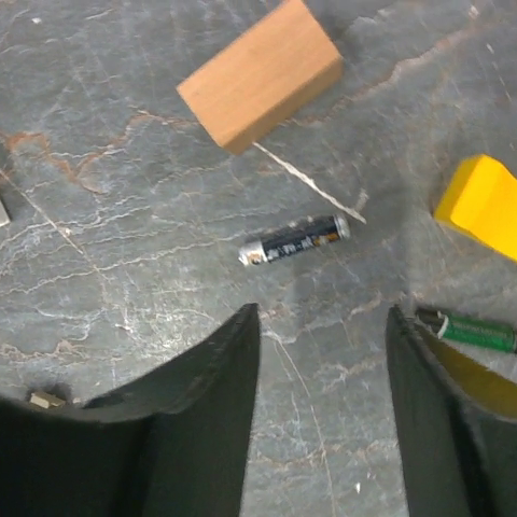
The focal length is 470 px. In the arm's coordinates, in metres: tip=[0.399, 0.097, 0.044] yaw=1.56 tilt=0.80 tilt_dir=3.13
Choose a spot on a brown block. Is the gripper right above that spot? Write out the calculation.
Brown block: at (260, 73)
Spot straight below the gripper: (324, 295)
Error right in the image: about -0.021 m
Error up in the image: about 0.077 m
Image right, in the arm's axes = (cos(yaw), sin(yaw)) = (cos(1.56), sin(1.56)) = (0.011, 1.000)
Image up, in the arm's axes = (-sin(yaw), cos(yaw)) = (-1.000, 0.011)
Move = error right * image right + error up * image up = -0.021 * (0.011, 1.000) + 0.077 * (-1.000, 0.011) = (-0.077, -0.020) m
New position = tip + move = (0.399, 0.097) + (-0.077, -0.020) = (0.322, 0.077) m
Length of the move = sqrt((-0.077)^2 + (-0.020)^2) = 0.080 m
Lined up (within 0.02 m)? 0.080 >= 0.02, so no
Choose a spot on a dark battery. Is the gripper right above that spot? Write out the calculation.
Dark battery: at (294, 240)
Spot straight below the gripper: (324, 295)
Error right in the image: about -0.011 m
Error up in the image: about 0.022 m
Image right, in the arm's axes = (cos(yaw), sin(yaw)) = (cos(1.56), sin(1.56)) = (0.011, 1.000)
Image up, in the arm's axes = (-sin(yaw), cos(yaw)) = (-1.000, 0.011)
Move = error right * image right + error up * image up = -0.011 * (0.011, 1.000) + 0.022 * (-1.000, 0.011) = (-0.022, -0.011) m
New position = tip + move = (0.399, 0.097) + (-0.022, -0.011) = (0.377, 0.086) m
Length of the move = sqrt((-0.022)^2 + (-0.011)^2) = 0.025 m
Lined up (within 0.02 m)? 0.025 >= 0.02, so no
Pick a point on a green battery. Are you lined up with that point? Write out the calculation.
Green battery: at (471, 331)
Spot straight below the gripper: (324, 295)
Error right in the image: about 0.056 m
Error up in the image: about -0.013 m
Image right, in the arm's axes = (cos(yaw), sin(yaw)) = (cos(1.56), sin(1.56)) = (0.011, 1.000)
Image up, in the arm's axes = (-sin(yaw), cos(yaw)) = (-1.000, 0.011)
Move = error right * image right + error up * image up = 0.056 * (0.011, 1.000) + (-0.013) * (-1.000, 0.011) = (0.014, 0.056) m
New position = tip + move = (0.399, 0.097) + (0.014, 0.056) = (0.413, 0.153) m
Length of the move = sqrt(0.014^2 + 0.056^2) = 0.058 m
Lined up (within 0.02 m)? 0.058 >= 0.02, so no
